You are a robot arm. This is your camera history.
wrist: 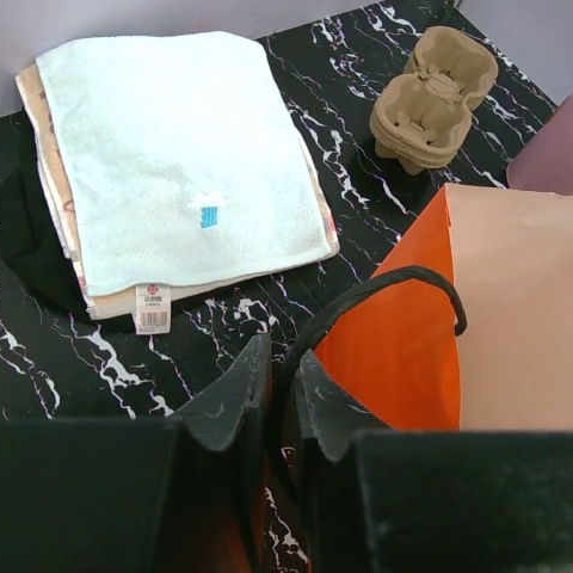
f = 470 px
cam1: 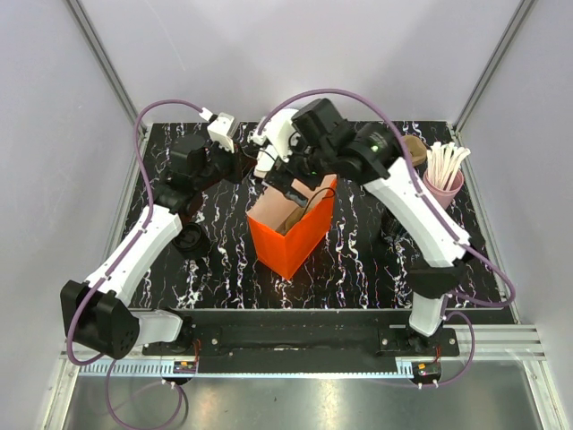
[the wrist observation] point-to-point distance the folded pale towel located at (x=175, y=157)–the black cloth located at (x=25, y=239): 16 cm.
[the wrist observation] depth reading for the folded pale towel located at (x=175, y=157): 45 cm.
